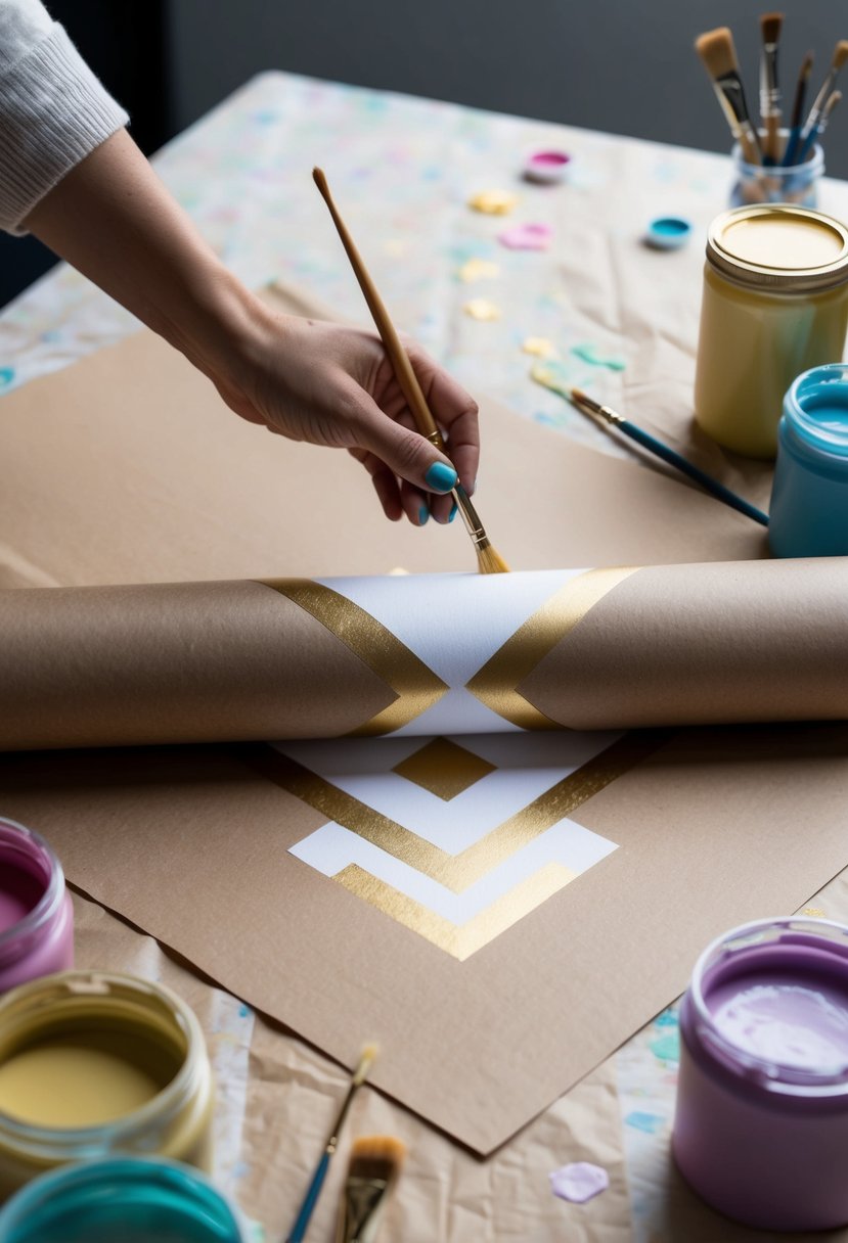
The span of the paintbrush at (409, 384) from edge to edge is 0.3 in.
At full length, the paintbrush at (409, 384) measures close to 8.2 in.
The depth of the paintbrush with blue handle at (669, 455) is 42.8 in.
